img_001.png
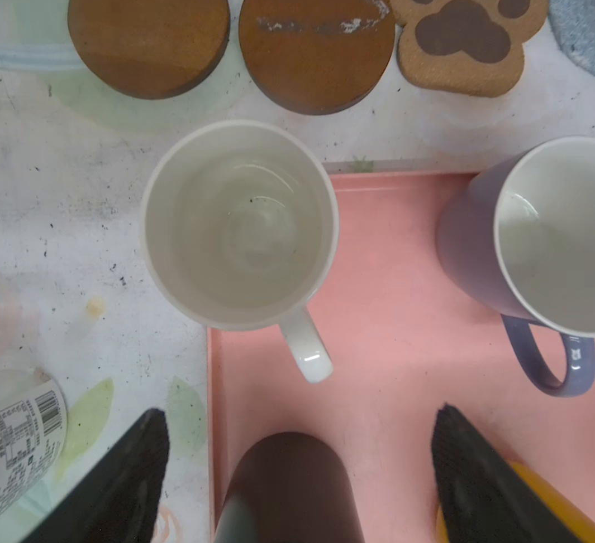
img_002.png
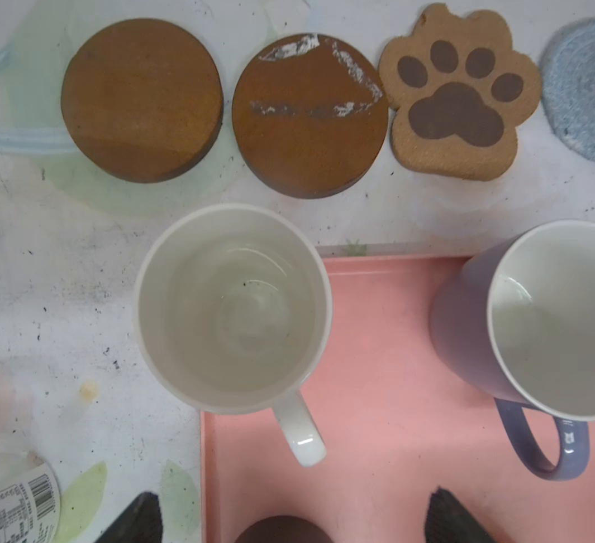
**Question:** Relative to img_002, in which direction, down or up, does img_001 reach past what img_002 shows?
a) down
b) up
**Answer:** a)

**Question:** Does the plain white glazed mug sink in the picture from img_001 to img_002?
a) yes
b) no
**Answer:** a)

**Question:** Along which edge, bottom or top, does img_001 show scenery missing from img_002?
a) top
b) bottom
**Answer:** b)

